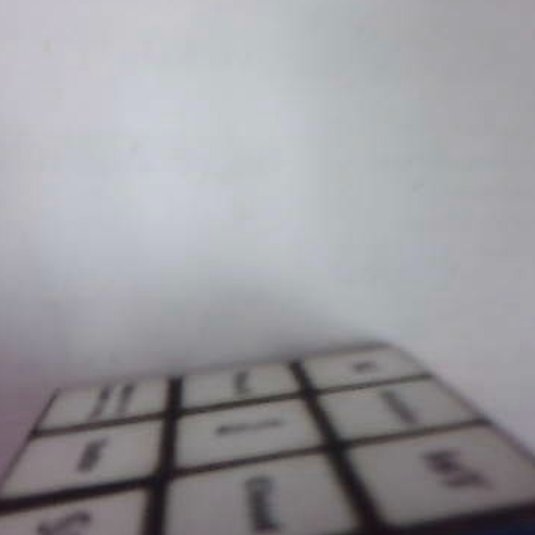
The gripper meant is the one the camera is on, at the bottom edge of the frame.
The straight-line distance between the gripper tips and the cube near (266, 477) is 3 cm.
